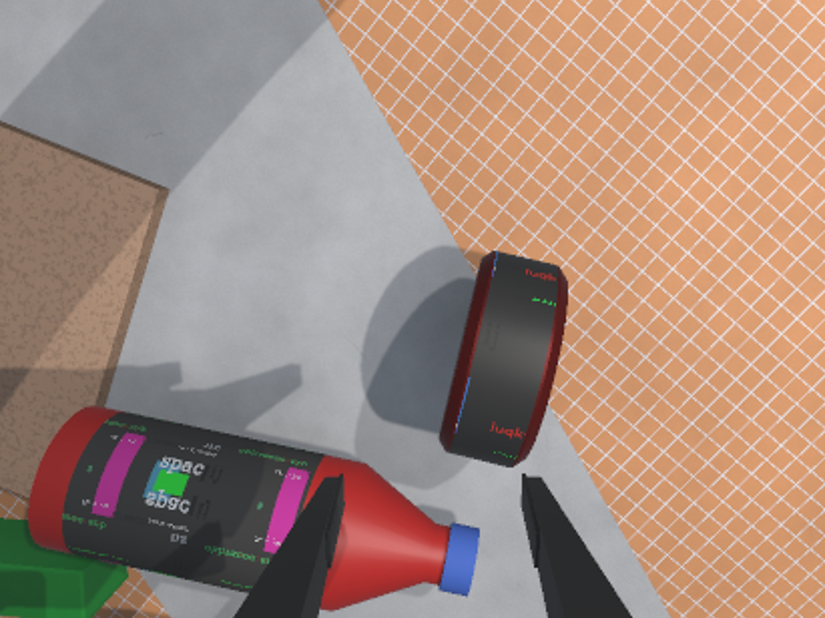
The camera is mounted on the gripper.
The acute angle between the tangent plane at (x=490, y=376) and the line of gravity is 85 deg.
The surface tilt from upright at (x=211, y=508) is 61 deg.
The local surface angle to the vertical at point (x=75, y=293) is 90 deg.
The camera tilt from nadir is 13 deg.
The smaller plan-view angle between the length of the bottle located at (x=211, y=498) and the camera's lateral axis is 10 deg.
